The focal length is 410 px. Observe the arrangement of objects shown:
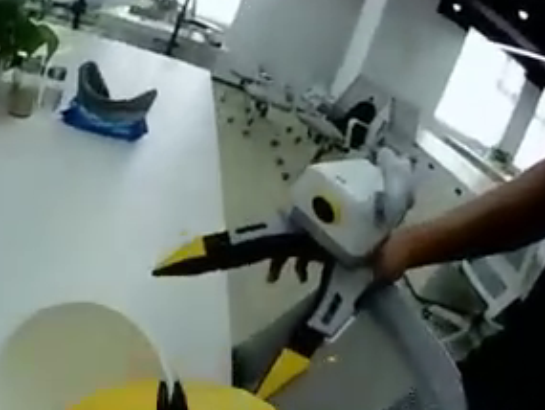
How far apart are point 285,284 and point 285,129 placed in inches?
107.47

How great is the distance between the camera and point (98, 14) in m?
3.045

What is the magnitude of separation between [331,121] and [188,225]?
303.5 centimetres

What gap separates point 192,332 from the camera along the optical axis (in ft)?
1.374

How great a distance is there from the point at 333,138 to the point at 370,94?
52.8 centimetres

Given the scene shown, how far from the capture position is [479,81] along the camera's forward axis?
507.5cm

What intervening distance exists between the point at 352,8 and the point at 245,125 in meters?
2.415

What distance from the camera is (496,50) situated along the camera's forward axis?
4963mm

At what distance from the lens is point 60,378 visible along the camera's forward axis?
0.116m

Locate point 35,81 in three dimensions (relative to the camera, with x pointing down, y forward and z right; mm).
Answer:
(-244, 662, -451)

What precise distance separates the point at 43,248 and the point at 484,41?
240.30 inches

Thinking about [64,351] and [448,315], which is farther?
[448,315]

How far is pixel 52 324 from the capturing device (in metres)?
0.121

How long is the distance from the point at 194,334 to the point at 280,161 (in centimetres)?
329.3

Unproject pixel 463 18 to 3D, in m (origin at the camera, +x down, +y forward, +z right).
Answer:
(-2.460, 4.797, 2.834)

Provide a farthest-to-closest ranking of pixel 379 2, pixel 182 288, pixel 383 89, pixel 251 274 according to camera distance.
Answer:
1. pixel 379 2
2. pixel 383 89
3. pixel 251 274
4. pixel 182 288

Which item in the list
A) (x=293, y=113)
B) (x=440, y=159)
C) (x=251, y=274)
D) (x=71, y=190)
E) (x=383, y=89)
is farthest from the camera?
(x=293, y=113)

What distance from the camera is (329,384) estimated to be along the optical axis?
34.4cm

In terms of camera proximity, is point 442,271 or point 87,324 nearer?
point 87,324

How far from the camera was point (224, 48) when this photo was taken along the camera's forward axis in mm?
3318

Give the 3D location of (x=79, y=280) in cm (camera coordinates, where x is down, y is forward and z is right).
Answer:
(8.5, 40.0, -20.7)

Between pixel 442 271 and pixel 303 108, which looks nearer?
pixel 442 271

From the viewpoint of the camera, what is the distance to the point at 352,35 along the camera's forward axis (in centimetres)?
507.6
